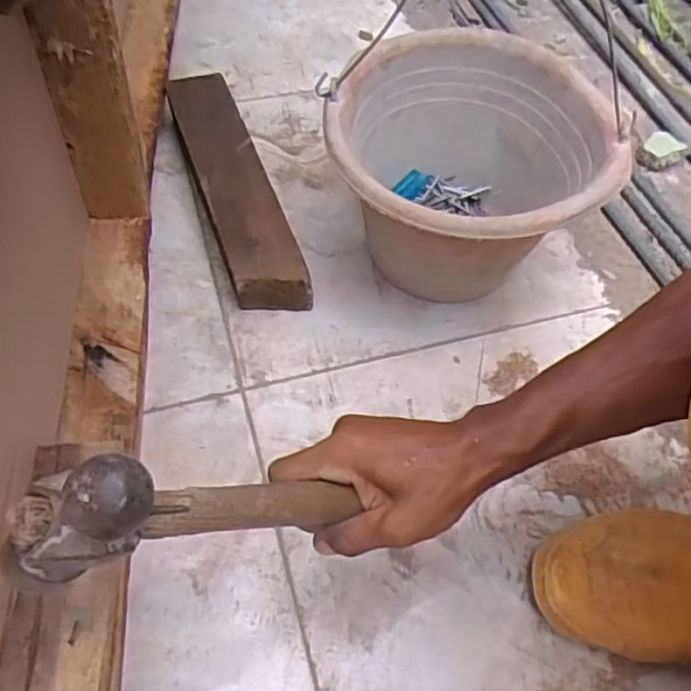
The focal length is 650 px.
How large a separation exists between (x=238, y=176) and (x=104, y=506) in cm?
46.1

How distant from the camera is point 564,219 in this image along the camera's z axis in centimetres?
48.0

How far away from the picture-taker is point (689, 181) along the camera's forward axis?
2.415 feet

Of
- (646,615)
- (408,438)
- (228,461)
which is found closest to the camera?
(408,438)

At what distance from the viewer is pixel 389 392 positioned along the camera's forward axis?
57.2cm

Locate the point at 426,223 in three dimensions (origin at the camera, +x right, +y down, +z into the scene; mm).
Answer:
(59, -89, 474)

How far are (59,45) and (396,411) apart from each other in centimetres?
38.8

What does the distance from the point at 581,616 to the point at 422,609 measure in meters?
0.11

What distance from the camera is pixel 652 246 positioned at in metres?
0.68

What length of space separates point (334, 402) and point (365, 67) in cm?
29.6

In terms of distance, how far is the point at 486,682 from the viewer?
1.475ft

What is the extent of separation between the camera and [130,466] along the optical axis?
253mm

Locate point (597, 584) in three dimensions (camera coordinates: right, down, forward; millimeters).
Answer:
(174, 165, 445)

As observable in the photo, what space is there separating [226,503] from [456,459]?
4.90 inches

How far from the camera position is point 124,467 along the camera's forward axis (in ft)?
0.82

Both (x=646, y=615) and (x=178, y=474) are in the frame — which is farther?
(x=178, y=474)

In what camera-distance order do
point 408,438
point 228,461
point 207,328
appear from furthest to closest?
point 207,328
point 228,461
point 408,438

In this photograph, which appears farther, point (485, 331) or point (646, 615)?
point (485, 331)

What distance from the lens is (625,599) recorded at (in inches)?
17.30

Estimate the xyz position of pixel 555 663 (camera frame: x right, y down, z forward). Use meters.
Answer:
(0.149, 0.226, 0.459)

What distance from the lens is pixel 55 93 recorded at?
1.681 feet

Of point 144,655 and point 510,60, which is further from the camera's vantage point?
point 510,60

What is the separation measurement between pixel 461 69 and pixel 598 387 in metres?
0.39
